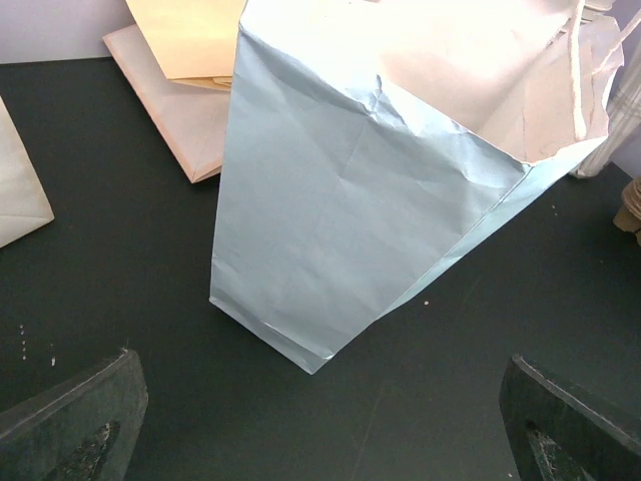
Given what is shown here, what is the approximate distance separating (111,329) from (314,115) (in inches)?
10.63

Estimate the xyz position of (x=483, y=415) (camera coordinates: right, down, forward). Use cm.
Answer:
(14.5, 15.4, 35.0)

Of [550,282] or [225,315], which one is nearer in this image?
[225,315]

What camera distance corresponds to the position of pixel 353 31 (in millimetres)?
291

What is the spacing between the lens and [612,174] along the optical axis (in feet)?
2.102

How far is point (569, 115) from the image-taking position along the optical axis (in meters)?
0.187

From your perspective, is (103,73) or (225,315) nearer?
(225,315)

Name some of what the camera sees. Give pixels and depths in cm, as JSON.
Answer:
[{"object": "bag", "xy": [371, 200], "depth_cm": 16.7}]

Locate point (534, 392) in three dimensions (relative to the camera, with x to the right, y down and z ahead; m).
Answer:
(0.044, 0.031, 0.081)

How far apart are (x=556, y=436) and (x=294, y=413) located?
10.64 inches

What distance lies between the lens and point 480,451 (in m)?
0.331

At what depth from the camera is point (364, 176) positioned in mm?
160

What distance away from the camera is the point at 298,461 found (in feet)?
0.970

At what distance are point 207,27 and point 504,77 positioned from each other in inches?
13.78

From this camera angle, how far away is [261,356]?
0.337 m

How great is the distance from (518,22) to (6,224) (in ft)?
1.413

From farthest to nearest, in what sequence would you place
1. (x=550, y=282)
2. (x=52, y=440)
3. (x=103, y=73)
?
(x=103, y=73)
(x=550, y=282)
(x=52, y=440)

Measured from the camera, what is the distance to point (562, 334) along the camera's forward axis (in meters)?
0.424
